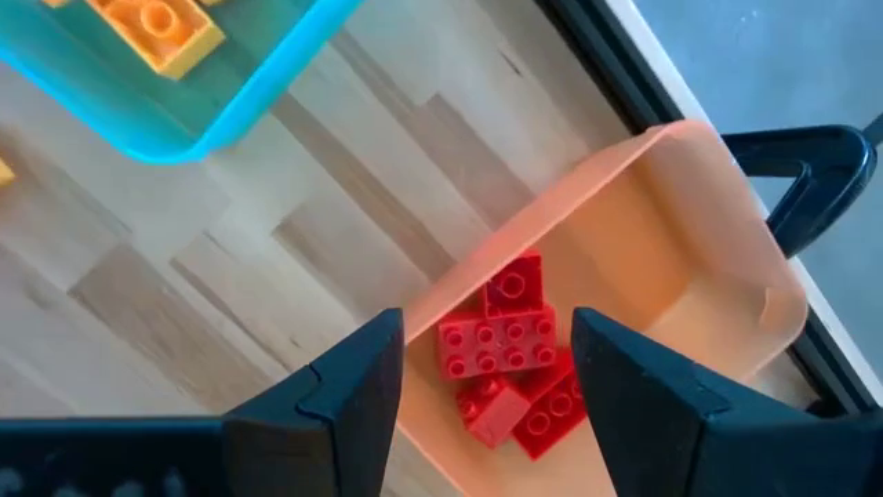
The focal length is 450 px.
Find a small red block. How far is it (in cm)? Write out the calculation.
Pixel: (491, 405)
Opposite edges: (468, 429), (511, 385)
Size in pixels = sqrt((511 - 468)^2 + (429 - 385)^2) = 62 px
Physical size: about 3.3 cm
Depth = focal length * physical size / size in pixels = 450 * 3.3 / 62 = 24.0 cm
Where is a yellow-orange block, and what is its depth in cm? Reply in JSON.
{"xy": [167, 28], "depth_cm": 18.8}
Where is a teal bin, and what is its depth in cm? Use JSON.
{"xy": [167, 119], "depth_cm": 21.3}
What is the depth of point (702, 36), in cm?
117.6
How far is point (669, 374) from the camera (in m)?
0.071
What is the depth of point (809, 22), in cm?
123.1
